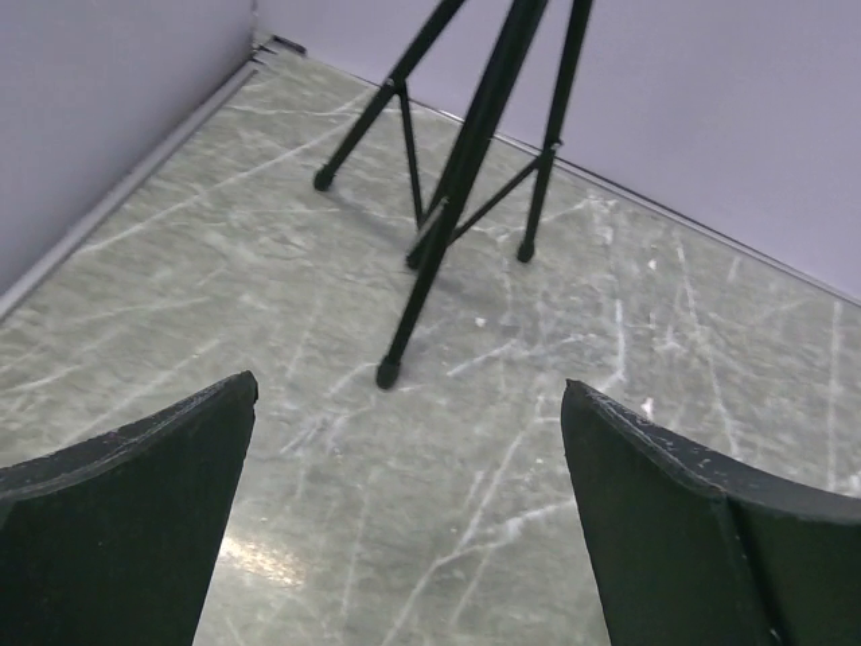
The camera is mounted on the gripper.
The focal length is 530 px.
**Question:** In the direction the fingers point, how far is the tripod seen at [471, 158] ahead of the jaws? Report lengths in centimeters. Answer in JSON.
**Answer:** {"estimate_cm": 20.1}

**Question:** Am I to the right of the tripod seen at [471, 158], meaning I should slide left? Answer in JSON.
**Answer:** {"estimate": false}

